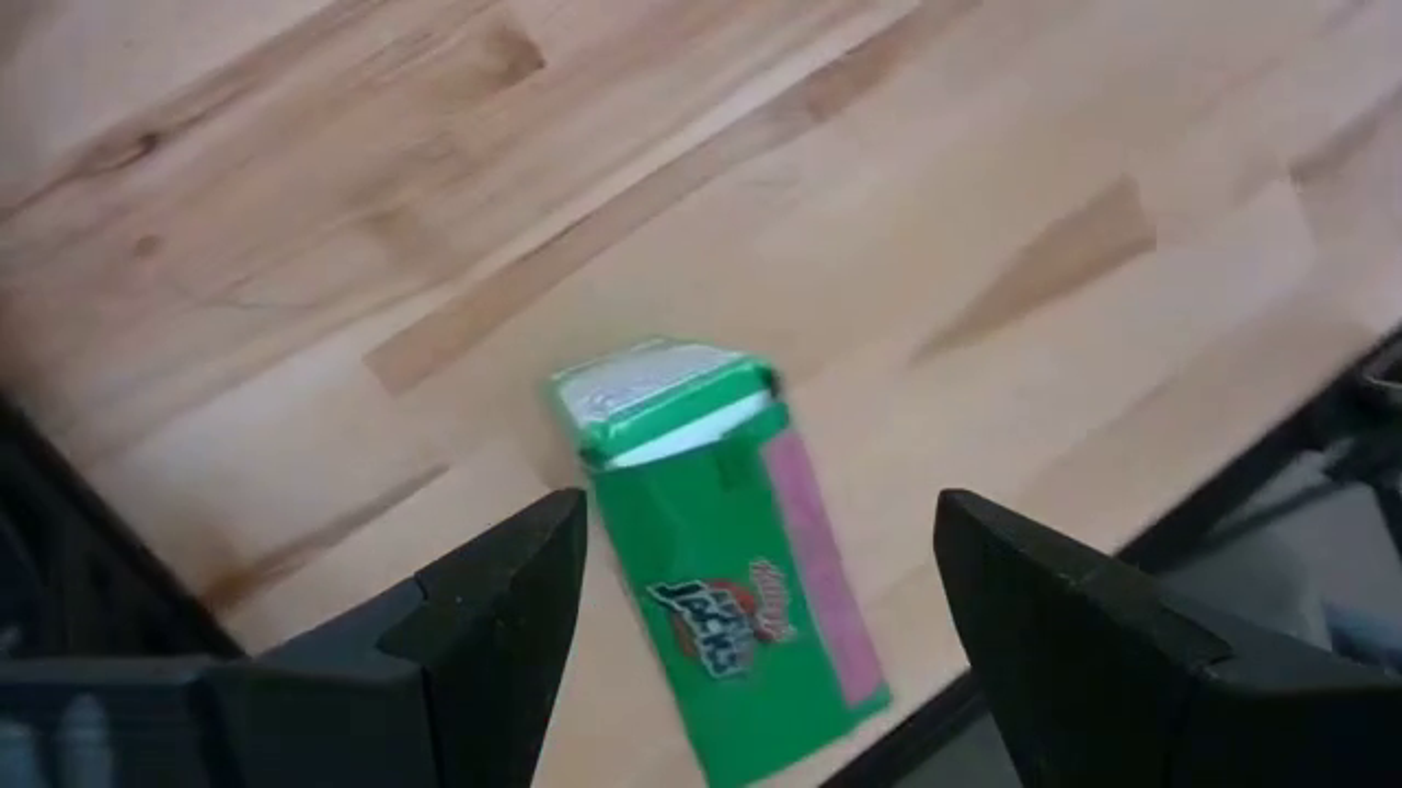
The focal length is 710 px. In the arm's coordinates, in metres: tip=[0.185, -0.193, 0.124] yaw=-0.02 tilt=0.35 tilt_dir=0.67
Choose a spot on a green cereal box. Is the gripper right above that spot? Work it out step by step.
Green cereal box: pixel (713, 574)
Where the gripper would land: (734, 493)
Offset right in the image ~ -0.004 m
Offset up in the image ~ -0.015 m
Image right, in the arm's axes = (cos(yaw), sin(yaw)) = (cos(-0.02), sin(-0.02)) = (1.000, -0.020)
Image up, in the arm's axes = (-sin(yaw), cos(yaw)) = (0.020, 1.000)
Move = offset right * image right + offset up * image up = -0.004 * (1.000, -0.020) + (-0.015) * (0.020, 1.000) = (-0.004, -0.015) m
New position = tip + move = (0.185, -0.193) + (-0.004, -0.015) = (0.181, -0.208) m
Length of the move = sqrt((-0.004)**2 + (-0.015)**2) = 0.016 m
Lined up (within 0.02 m)? 0.016 < 0.02, so yes
